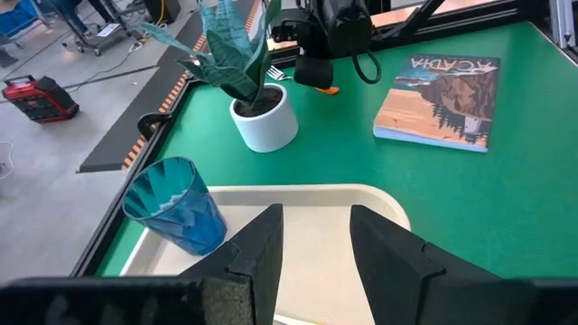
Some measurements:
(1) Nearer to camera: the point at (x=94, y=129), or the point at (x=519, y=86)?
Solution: the point at (x=519, y=86)
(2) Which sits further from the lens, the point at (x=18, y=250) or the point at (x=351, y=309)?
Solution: the point at (x=18, y=250)
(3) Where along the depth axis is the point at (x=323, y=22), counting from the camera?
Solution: 39.3 centimetres
